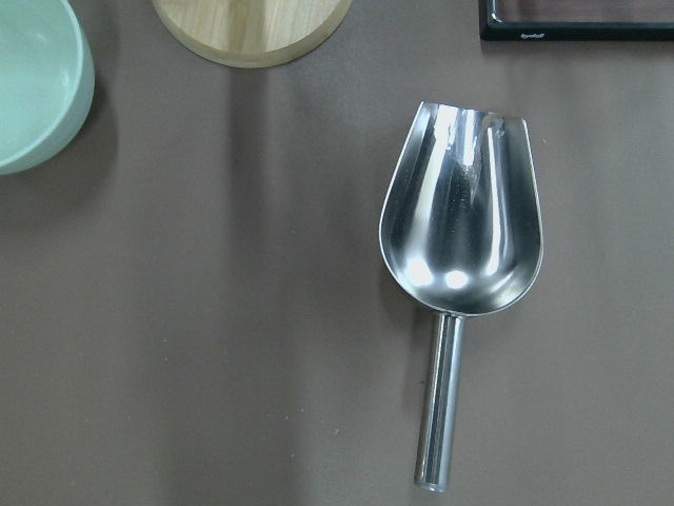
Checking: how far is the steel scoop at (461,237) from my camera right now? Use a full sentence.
Relative to the camera, the steel scoop at (461,237) sits at a depth of 12.1 inches.

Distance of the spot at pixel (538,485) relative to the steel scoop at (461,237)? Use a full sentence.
As the crow flies, the steel scoop at (461,237) to the spot at pixel (538,485) is 6.5 inches.

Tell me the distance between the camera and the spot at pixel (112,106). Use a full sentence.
Looking through the camera, the spot at pixel (112,106) is about 13.3 inches away.

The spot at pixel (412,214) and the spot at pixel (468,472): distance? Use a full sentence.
Measured point to point, the spot at pixel (412,214) and the spot at pixel (468,472) are 6.7 inches apart.

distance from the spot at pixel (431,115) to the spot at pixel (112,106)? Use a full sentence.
The estimated distance from the spot at pixel (112,106) to the spot at pixel (431,115) is 8.6 inches.

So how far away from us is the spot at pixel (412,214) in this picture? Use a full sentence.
The distance from the camera to the spot at pixel (412,214) is 12.1 inches.

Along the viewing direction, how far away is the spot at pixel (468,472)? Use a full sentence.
The photo places the spot at pixel (468,472) at a depth of 12.3 inches.

